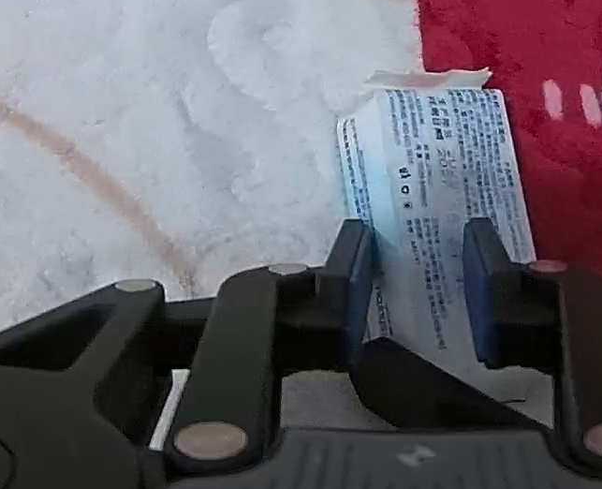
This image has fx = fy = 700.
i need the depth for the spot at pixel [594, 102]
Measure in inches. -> 7.9 in.
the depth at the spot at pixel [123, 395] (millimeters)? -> 86 mm.
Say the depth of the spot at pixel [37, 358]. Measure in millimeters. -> 89 mm.
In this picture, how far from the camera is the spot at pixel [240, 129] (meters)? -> 0.175 m.
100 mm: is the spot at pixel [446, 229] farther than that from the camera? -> Yep.
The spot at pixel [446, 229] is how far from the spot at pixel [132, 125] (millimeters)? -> 79 mm.
